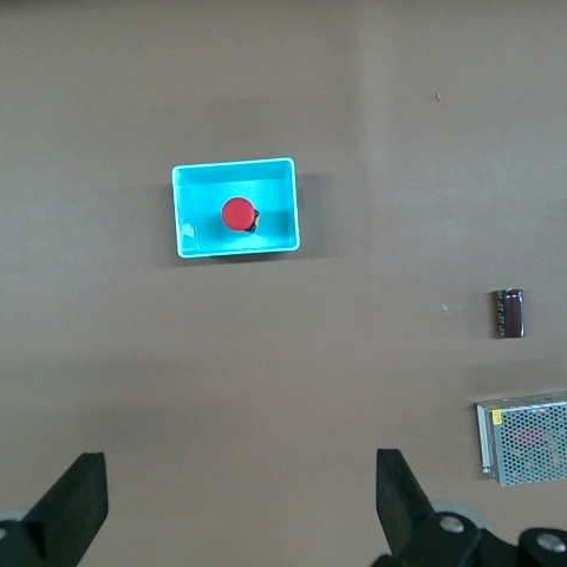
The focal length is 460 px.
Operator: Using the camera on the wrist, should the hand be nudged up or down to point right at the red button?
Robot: up
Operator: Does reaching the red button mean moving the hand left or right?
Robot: left
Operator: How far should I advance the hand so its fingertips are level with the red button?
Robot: 37.3 centimetres
